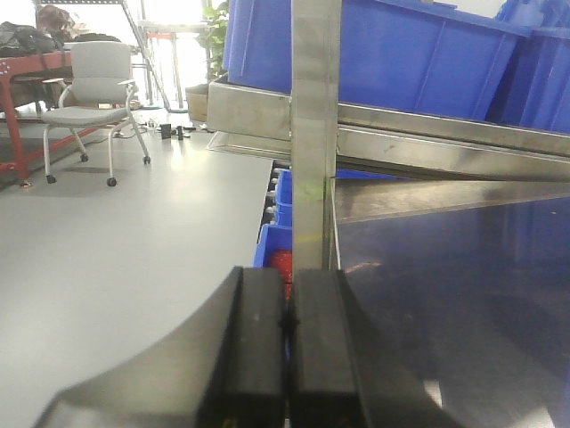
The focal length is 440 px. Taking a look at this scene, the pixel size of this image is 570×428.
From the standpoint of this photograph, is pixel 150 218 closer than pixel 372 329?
No

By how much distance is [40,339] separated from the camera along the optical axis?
54.39 inches

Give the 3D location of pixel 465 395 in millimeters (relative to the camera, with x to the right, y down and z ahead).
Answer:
(114, 120, 266)

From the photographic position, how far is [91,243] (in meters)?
1.96

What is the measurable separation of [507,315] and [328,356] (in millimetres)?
316

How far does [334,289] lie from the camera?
10.2 cm

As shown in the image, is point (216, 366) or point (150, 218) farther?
point (150, 218)

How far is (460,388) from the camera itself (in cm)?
27.1

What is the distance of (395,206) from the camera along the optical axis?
54.4 centimetres

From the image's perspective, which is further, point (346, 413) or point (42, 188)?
point (42, 188)

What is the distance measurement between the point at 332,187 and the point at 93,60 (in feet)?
8.90

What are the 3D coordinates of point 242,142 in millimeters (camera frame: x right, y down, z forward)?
(-49, -82, 683)

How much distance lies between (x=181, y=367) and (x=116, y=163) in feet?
10.30

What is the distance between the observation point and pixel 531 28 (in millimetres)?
677

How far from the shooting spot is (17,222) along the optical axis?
2.17 meters

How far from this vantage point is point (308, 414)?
0.241 feet

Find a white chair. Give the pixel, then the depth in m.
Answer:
[89, 93], 2.805 m

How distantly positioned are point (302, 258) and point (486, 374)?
1.190ft
